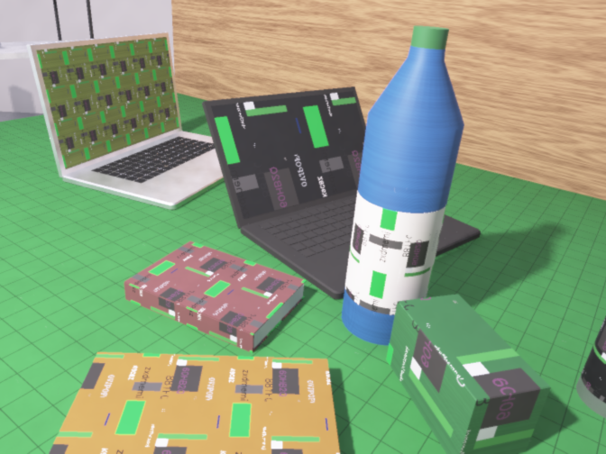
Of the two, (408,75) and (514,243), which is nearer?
(408,75)

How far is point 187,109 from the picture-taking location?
1373 millimetres

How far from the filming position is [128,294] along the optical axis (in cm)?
55.5

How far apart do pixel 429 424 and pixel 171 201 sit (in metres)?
0.523

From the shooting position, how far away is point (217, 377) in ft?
1.415

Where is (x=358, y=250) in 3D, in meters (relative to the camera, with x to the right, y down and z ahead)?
(0.056, 0.024, 0.499)

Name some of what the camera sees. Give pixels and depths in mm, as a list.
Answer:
- book (217, 294): 543 mm
- laptop (300, 177): 799 mm
- bottle (402, 188): 445 mm

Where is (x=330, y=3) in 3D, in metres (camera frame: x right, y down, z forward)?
(0.064, -0.526, 1.156)

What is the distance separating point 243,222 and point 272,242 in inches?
2.66

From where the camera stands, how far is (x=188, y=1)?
4.609 ft

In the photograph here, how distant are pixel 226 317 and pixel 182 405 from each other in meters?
0.120

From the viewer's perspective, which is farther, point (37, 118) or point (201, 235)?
point (37, 118)

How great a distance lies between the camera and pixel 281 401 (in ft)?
1.355

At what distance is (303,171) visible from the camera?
0.804m

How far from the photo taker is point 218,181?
888 millimetres

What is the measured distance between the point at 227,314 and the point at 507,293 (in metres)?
0.361

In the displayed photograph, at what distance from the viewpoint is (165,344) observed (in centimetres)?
49.8

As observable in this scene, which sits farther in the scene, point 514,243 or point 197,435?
point 514,243
